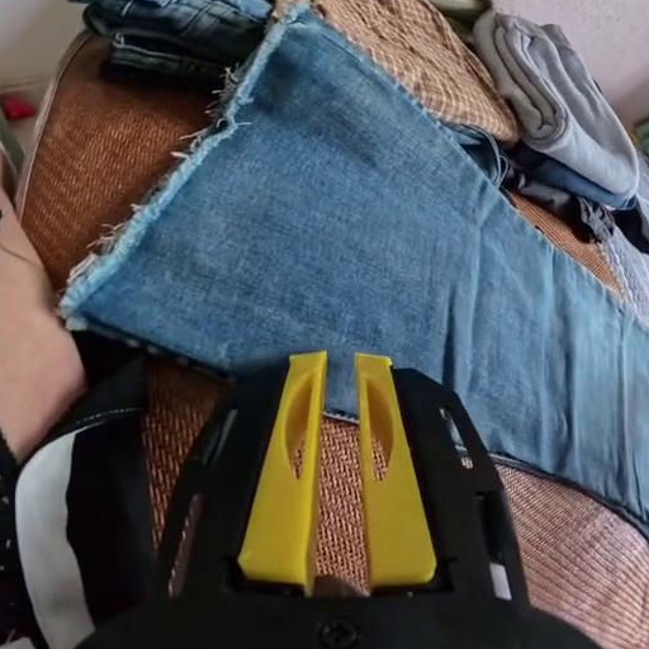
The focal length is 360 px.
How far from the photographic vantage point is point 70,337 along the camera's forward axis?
0.618 feet

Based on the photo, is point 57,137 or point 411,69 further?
point 411,69

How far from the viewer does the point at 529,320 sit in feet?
1.212

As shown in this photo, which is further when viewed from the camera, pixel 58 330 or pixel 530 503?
pixel 530 503

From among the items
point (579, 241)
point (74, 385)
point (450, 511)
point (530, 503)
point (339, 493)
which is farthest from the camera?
point (579, 241)

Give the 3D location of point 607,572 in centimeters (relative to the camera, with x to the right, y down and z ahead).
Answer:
(39.0, 33.3, 31.4)

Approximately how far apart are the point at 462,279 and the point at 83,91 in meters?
0.430

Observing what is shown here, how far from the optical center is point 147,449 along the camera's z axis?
0.680 ft

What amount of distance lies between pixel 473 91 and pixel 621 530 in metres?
0.637

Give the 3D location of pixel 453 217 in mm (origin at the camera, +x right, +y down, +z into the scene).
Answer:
(141, -121, 373)

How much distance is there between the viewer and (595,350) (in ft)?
1.361

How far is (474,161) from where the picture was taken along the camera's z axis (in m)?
0.383

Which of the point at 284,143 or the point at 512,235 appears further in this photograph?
the point at 512,235

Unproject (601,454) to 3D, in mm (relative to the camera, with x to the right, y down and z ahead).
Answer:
(363, 163, 360)

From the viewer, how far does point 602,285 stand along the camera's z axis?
0.474 metres

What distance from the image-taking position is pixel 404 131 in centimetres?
32.5

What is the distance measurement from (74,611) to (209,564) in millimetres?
116

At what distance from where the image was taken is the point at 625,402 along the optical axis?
41.8 centimetres

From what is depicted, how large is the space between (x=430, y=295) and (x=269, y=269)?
0.148 metres

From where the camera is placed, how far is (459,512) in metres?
0.066

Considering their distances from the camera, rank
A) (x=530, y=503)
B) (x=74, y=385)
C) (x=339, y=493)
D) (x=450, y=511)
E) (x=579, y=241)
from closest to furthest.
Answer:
1. (x=450, y=511)
2. (x=74, y=385)
3. (x=339, y=493)
4. (x=530, y=503)
5. (x=579, y=241)

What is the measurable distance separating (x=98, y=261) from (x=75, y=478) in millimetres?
128

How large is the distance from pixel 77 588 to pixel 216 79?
0.397m
